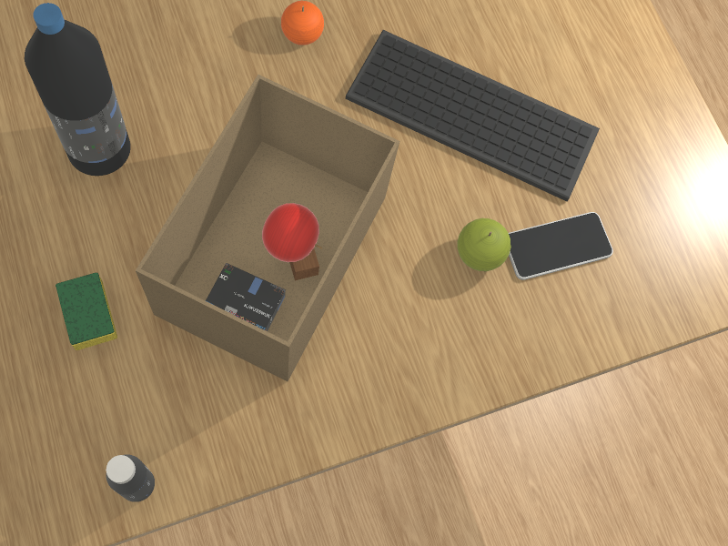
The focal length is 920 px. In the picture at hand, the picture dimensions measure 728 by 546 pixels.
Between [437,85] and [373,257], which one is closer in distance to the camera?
[373,257]

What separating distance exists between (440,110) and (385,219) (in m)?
0.189

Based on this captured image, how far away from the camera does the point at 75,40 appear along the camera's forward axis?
1.045m

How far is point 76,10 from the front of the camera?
1372 millimetres

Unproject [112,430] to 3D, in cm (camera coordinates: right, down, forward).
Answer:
(-31.9, 20.0, 116.5)

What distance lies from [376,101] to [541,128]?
247 millimetres

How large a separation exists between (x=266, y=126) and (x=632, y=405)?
1152mm

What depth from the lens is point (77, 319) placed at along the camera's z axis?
1.176m

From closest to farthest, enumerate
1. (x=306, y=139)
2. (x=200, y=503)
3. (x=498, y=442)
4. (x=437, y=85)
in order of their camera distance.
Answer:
(x=200, y=503) → (x=306, y=139) → (x=437, y=85) → (x=498, y=442)

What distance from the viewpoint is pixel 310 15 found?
4.387 ft

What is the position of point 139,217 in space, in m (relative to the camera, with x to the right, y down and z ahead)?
(-0.309, -0.076, 1.267)

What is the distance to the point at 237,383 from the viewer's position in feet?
3.938

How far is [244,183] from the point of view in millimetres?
1296

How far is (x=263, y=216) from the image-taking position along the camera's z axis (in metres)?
1.281

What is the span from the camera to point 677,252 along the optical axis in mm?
1322

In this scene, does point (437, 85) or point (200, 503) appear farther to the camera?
point (437, 85)

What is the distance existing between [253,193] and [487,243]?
0.334m

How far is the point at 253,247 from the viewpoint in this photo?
1264 millimetres

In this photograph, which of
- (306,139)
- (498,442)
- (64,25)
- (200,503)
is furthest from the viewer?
(498,442)

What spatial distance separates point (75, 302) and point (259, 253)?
24.9 cm

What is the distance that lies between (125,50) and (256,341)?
53.4cm

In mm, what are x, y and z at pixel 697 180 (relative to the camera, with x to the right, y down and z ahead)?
(495, -137, 1365)

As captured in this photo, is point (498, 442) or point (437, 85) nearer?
point (437, 85)
